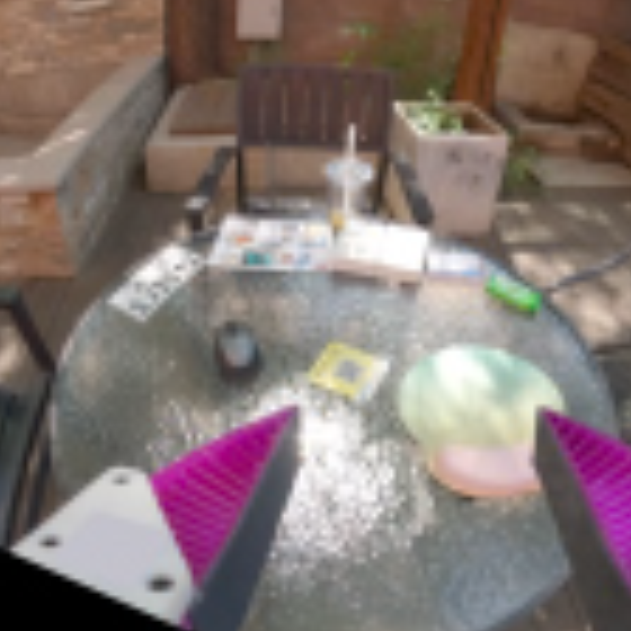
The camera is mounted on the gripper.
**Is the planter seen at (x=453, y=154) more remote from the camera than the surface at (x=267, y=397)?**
Yes

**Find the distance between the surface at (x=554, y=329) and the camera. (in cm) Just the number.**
72.3

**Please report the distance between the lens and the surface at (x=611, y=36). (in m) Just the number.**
3.069

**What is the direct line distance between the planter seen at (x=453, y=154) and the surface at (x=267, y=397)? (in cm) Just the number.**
162.5

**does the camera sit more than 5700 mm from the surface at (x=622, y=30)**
No

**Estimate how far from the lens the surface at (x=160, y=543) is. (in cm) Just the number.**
8.9

